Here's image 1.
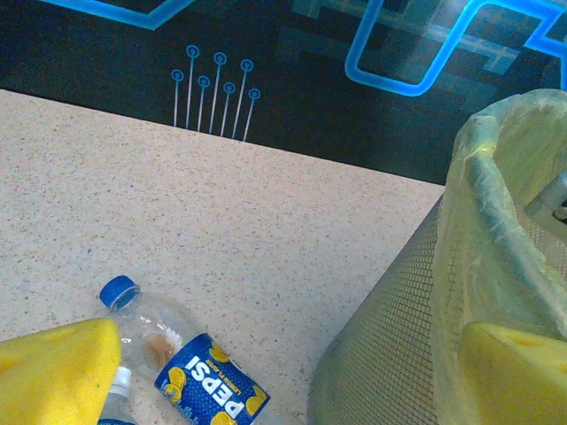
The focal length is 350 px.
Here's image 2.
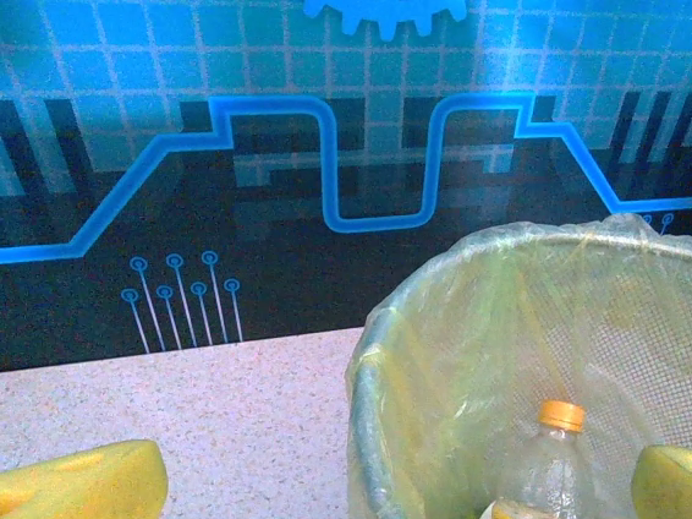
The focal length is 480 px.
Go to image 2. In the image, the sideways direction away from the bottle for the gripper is left.
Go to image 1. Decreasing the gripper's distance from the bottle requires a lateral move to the left.
